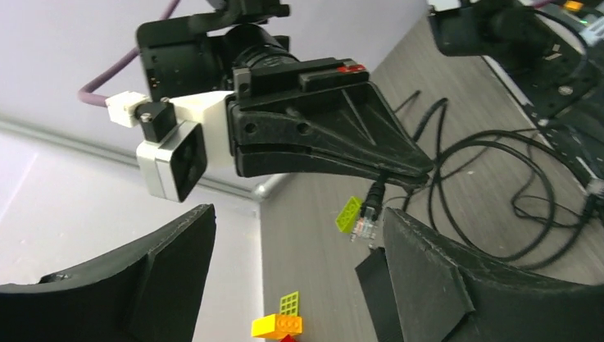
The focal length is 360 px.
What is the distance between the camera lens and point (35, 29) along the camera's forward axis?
2.175 feet

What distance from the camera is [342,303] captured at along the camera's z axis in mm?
632

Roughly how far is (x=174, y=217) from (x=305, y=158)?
777mm

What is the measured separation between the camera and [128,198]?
2.906 feet

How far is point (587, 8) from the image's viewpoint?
416 mm

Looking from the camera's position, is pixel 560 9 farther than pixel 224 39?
Yes

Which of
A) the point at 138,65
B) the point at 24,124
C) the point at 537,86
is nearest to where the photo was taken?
the point at 537,86

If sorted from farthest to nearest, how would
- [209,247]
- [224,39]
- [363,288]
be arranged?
[363,288]
[224,39]
[209,247]

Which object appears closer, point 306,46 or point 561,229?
point 561,229

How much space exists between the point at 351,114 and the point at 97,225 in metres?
0.774

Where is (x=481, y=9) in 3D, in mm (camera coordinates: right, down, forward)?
(192, -172, 373)

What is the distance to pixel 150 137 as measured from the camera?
0.207 metres

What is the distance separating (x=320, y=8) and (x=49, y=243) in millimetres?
731

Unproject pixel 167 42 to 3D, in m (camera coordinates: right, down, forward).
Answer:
(-0.101, -0.096, 0.264)

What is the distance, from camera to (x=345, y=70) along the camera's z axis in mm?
241

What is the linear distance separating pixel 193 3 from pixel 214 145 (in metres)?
0.520

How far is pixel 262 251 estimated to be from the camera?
964 mm

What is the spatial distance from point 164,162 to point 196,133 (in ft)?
0.109

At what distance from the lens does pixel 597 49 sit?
391 mm

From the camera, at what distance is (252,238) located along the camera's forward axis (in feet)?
3.332

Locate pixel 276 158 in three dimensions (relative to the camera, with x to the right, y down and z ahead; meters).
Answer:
(-0.017, -0.008, 0.234)

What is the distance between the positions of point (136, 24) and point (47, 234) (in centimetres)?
47.3

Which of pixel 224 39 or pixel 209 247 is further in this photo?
pixel 224 39
